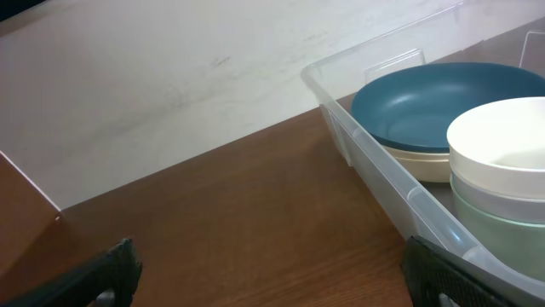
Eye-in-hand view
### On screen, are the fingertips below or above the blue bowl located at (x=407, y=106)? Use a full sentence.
In the photo, the fingertips are below the blue bowl located at (x=407, y=106).

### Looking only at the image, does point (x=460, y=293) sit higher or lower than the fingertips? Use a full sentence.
In the image, point (x=460, y=293) appears lower than the fingertips.

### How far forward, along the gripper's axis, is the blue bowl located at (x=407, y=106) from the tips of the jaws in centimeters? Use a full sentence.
Along where the gripper points, the separation between its tips and the blue bowl is 32.1cm.

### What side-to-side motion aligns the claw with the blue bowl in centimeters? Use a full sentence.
To line the gripper up with the blue bowl, it needs to move 19.5cm to the right.

